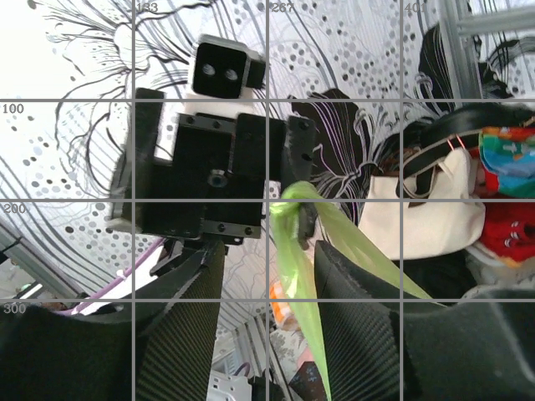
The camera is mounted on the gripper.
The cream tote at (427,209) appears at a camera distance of 70 centimeters.
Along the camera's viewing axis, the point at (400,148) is 83 centimeters out.
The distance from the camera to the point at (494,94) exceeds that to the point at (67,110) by 16 centimeters.
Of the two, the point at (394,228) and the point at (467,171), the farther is the point at (394,228).
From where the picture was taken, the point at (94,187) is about 65 centimeters away.
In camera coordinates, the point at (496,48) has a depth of 68 centimeters.
